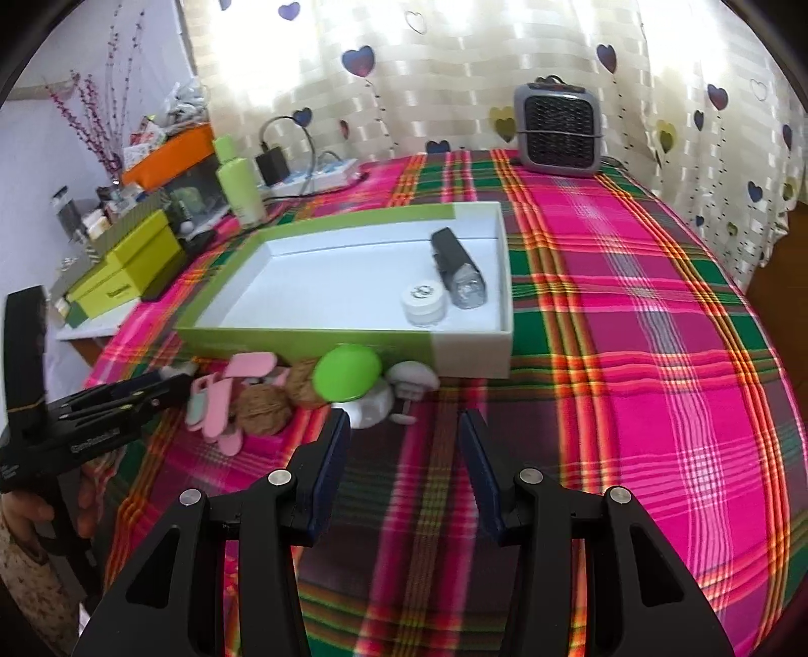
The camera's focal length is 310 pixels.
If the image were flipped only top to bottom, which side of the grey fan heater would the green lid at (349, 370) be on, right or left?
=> left
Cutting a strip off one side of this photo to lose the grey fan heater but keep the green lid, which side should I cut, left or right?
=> right
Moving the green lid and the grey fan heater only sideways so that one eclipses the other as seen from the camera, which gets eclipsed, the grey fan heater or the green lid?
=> the grey fan heater
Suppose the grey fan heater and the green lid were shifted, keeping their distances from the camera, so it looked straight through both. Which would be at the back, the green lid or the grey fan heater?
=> the grey fan heater
